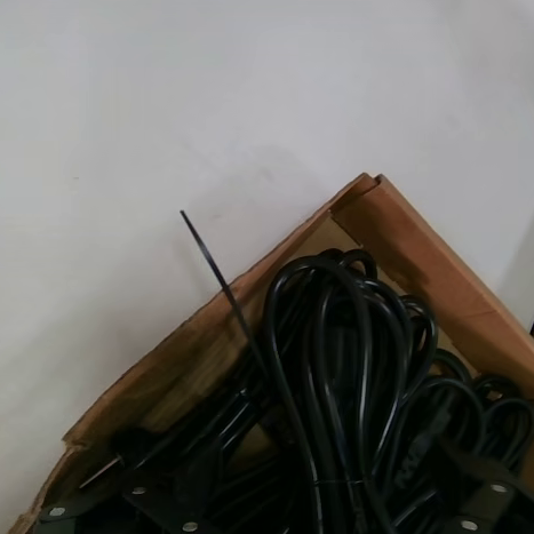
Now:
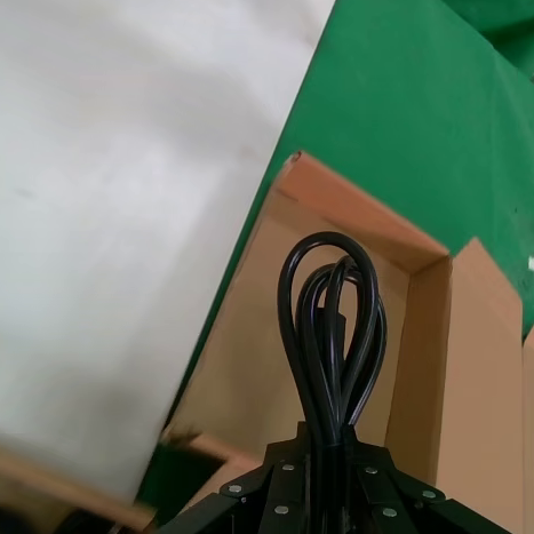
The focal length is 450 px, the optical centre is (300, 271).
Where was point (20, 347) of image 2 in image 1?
[448, 240]
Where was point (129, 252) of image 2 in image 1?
[510, 189]
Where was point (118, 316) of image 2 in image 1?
[503, 239]
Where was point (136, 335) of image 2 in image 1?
[513, 259]
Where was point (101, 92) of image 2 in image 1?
[496, 50]
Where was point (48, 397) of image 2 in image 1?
hidden
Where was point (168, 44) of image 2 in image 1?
out of view
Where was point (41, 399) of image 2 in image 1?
hidden
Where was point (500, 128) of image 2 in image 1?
out of view
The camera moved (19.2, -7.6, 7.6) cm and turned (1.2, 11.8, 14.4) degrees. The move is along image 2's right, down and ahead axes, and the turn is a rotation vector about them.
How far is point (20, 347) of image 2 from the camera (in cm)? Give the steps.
In image 1: (448, 240)
Lens distortion: small
Without the rotation = (448, 240) rotated by (-1.2, -11.8, -14.4) degrees = (341, 228)
Shift in x = 341 - 20 = 321 px
Pixels from centre = 341 - 300 = 41 px
Depth = (focal length * move right - pixels from centre * move ahead) / shift = (450 * 19.2 - 41 * 7.6) / 321 = (8640 - 311.6) / 321 = 8328.4 / 321 = 25.9 cm
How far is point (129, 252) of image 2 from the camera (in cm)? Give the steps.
In image 1: (510, 189)
Lens distortion: small
Without the rotation = (510, 189) rotated by (-1.2, -11.8, -14.4) degrees = (383, 169)
Shift in x = 383 - 129 = 254 px
Pixels from centre = 383 - 300 = 83 px
Depth = (focal length * move right - pixels from centre * move ahead) / shift = (450 * 19.2 - 83 * 7.6) / 254 = (8640 - 630.8) / 254 = 8009.2 / 254 = 31.5 cm
